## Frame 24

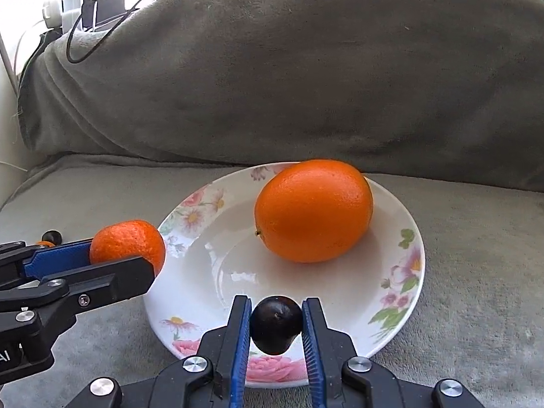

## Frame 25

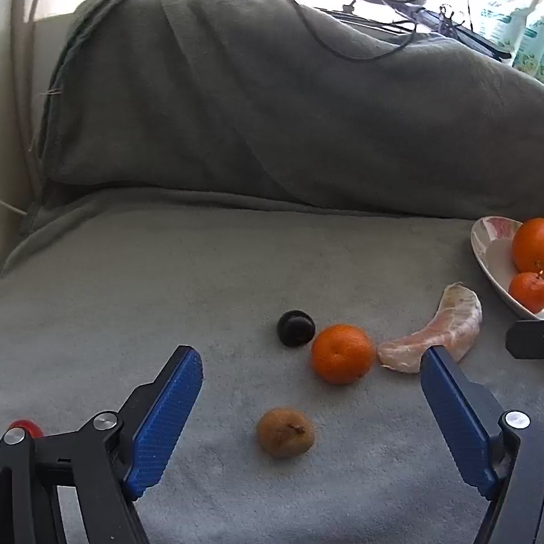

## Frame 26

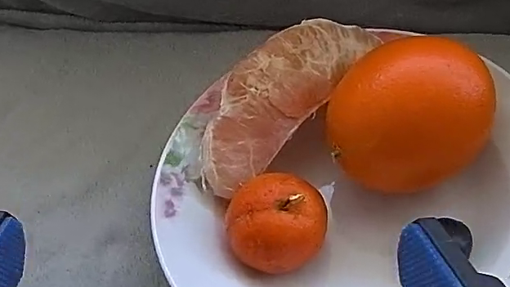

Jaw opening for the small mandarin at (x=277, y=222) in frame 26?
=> 41 mm
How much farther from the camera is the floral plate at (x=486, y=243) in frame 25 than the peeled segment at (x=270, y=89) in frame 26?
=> 111 mm
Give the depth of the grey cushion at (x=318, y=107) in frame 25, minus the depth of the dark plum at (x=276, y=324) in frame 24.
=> 160 mm
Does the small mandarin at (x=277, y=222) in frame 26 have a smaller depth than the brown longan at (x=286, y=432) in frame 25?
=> Nope
